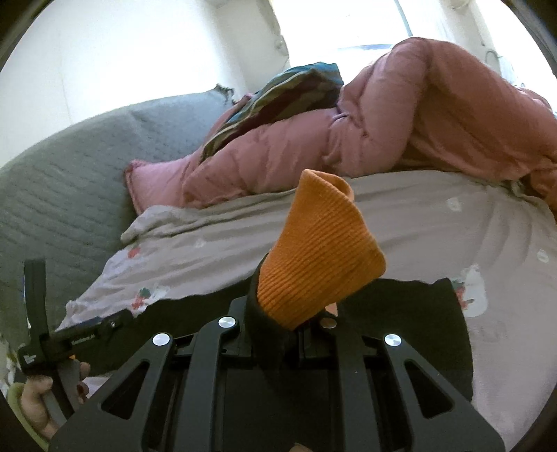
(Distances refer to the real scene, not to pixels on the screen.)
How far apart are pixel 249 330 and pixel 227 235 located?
0.451 meters

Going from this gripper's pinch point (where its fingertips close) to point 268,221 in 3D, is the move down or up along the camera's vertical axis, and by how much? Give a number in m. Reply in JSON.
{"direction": "up", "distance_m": 0.054}

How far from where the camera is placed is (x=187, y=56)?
55.72 inches

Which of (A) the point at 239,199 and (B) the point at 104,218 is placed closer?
(A) the point at 239,199

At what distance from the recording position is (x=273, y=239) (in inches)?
17.01

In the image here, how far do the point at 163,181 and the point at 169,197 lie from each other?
0.344ft

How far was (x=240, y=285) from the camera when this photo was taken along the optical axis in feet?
1.131

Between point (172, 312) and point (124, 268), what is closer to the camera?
point (172, 312)

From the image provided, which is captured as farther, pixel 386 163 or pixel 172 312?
pixel 386 163

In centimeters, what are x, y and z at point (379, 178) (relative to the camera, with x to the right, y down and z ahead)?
(24.0, -11.7, 45.0)

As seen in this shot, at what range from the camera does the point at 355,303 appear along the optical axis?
0.838 feet

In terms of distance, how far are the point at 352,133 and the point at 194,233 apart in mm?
478

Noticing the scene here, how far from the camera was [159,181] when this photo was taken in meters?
0.728

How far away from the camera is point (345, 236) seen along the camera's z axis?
0.207 ft

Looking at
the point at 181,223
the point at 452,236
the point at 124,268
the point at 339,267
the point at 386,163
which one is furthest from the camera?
the point at 181,223

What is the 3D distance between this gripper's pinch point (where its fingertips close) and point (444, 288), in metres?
0.252

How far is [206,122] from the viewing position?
127.3 centimetres

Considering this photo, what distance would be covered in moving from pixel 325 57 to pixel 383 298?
8.641 feet

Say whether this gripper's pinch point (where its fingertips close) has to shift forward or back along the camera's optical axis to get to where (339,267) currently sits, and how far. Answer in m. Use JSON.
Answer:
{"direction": "back", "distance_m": 0.066}

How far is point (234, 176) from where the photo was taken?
0.542m

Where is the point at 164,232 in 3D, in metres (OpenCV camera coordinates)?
(-0.347, 0.010, 0.601)

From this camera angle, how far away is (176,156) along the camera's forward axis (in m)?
1.009

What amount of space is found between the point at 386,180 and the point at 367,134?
11.5 cm

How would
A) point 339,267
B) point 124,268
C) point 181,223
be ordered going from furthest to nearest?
point 181,223 → point 124,268 → point 339,267

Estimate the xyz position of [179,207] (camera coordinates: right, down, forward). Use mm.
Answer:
(-328, -72, 665)

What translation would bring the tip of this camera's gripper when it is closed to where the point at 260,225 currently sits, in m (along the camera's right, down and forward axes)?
(-0.038, -0.044, 0.351)

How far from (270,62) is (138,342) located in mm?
2904
